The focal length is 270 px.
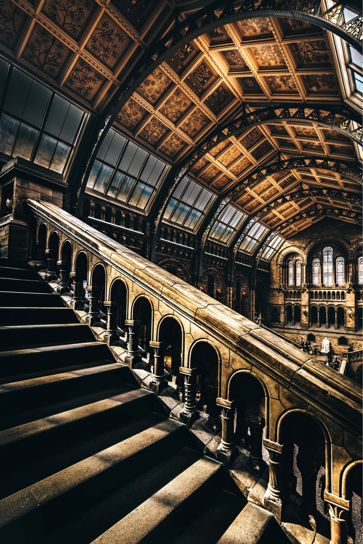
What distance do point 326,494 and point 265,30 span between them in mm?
10613

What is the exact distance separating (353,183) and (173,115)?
1174 cm

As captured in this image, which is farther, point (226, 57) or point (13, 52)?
point (226, 57)

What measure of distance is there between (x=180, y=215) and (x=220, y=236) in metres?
4.96

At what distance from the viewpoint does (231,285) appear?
20844mm

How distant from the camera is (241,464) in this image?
6.02ft

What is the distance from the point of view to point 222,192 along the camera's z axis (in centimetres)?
1675

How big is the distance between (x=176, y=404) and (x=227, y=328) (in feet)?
3.07

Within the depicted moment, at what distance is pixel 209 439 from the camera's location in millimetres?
2016

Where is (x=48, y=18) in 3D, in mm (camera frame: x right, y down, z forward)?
(-3617, -6926, 7234)

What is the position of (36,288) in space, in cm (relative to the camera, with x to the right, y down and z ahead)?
(-205, 23, 374)

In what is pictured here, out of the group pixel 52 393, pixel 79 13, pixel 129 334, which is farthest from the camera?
pixel 79 13

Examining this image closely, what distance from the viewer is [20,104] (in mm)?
8531

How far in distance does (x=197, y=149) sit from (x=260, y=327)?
12511mm

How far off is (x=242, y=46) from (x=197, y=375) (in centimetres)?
1006

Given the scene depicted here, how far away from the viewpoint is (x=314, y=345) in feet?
77.3

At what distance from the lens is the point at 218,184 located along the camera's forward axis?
16.2 metres

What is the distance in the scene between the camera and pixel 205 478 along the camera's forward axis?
5.62 feet

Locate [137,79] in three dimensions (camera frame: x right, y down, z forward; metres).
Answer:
(-1.47, -6.44, 8.89)

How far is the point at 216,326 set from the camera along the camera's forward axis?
1.94m

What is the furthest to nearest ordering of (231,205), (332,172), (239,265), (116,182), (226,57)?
(239,265) > (231,205) > (332,172) > (116,182) > (226,57)

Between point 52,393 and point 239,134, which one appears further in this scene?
point 239,134

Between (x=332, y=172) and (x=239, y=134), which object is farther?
(x=332, y=172)
